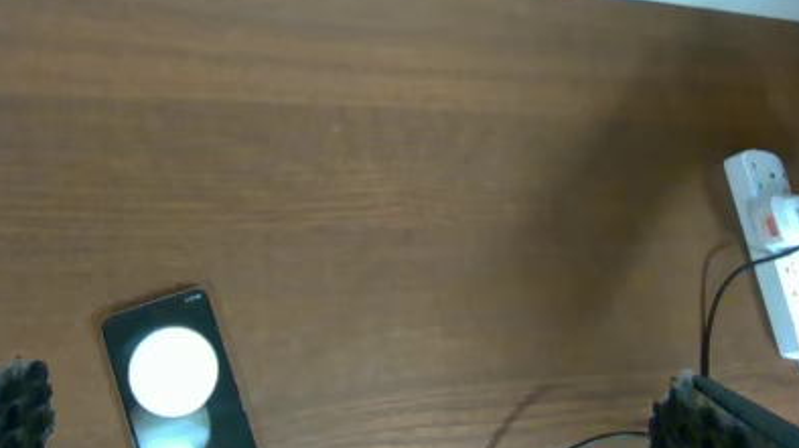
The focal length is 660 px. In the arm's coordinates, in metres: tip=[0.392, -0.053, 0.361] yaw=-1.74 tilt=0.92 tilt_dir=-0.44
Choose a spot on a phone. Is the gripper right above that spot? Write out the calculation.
Phone: pixel (179, 396)
Going straight down, the gripper lands at: (167, 445)
Error right in the picture ≈ 0.003 m
Error up in the picture ≈ 0.030 m
Picture right, in the arm's axes = (cos(yaw), sin(yaw)) = (cos(-1.74), sin(-1.74)) = (-0.168, -0.986)
Picture up, in the arm's axes = (-sin(yaw), cos(yaw)) = (0.986, -0.168)
Move = error right × picture right + error up × picture up = 0.003 × (-0.168, -0.986) + 0.030 × (0.986, -0.168) = (0.029, -0.008) m
Goal = tip + move = (0.392, -0.053) + (0.029, -0.008) = (0.421, -0.061) m
Length of the move = √(0.029² + (-0.008)²) = 0.030 m
Lined up (within 0.02 m)? 0.030 ≥ 0.02, so no
